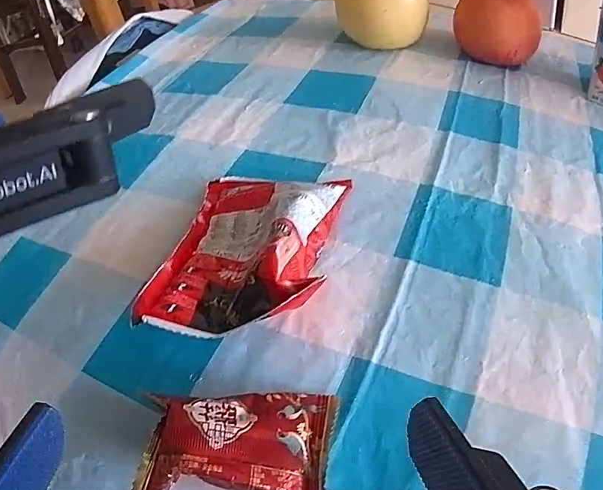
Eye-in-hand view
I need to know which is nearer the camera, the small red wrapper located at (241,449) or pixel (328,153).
the small red wrapper located at (241,449)
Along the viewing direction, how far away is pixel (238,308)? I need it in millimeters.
179 mm
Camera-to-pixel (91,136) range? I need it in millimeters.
90 mm
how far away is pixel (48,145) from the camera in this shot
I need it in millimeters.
84 mm
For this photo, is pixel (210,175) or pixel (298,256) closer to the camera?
pixel (298,256)
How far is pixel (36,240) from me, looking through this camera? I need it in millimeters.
259 mm
